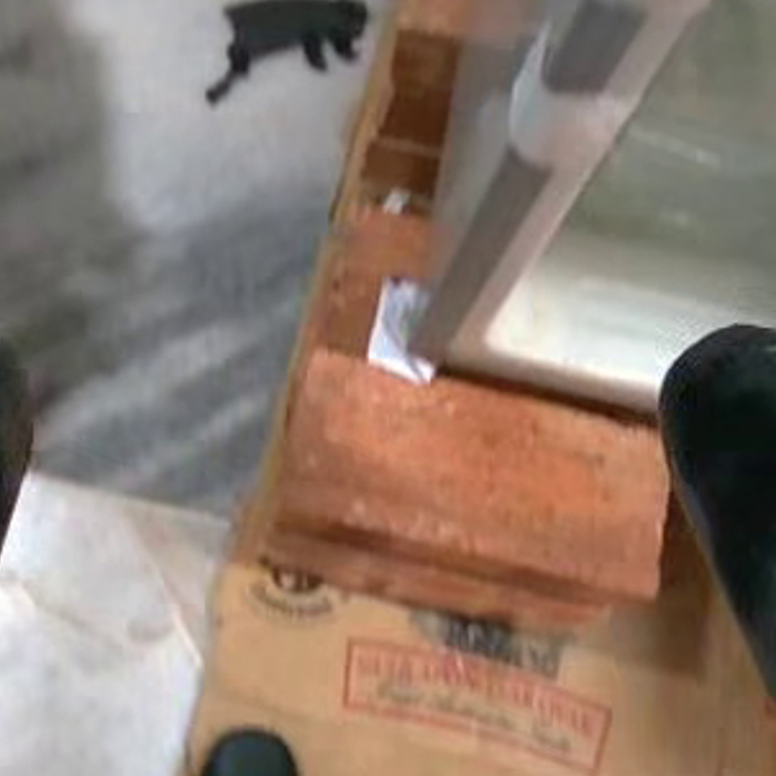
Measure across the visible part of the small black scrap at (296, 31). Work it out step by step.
Actual span ≈ 12.4 cm
Endpoints: (227, 53), (367, 10)
Span in pixels = √((367 − 227)² + (53 − 10)²) = 146 px
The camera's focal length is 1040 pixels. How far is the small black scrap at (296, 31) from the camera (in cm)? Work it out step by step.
Distance from the camera = focal length × actual span ÷ span in pixels = 1040 × 12.4 ÷ 146 = 88.3 cm
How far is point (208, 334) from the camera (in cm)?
77.0
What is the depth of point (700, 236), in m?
0.520
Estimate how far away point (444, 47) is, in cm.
66.0
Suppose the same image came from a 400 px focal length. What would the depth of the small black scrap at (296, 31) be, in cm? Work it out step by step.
Distance from the camera = focal length × actual span ÷ span in pixels = 400 × 12.4 ÷ 146 = 34.0 cm
